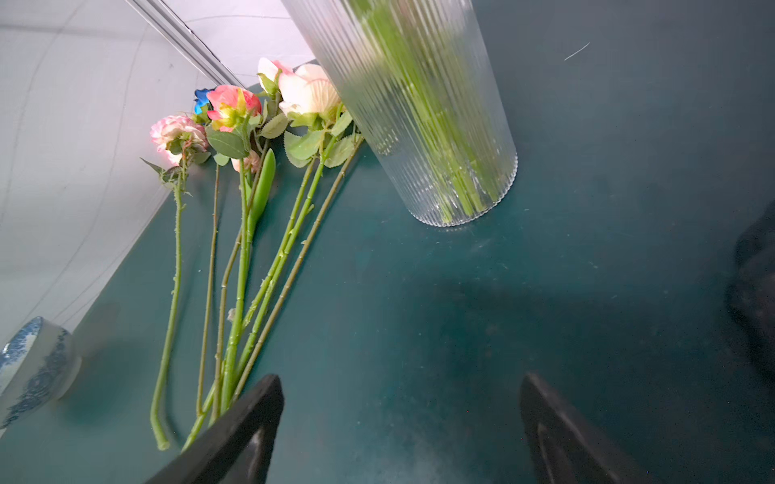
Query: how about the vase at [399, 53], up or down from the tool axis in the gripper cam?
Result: Up
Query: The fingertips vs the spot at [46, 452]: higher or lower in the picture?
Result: Higher
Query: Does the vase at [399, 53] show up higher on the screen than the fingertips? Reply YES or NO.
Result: YES
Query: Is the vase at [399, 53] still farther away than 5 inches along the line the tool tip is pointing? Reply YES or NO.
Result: NO
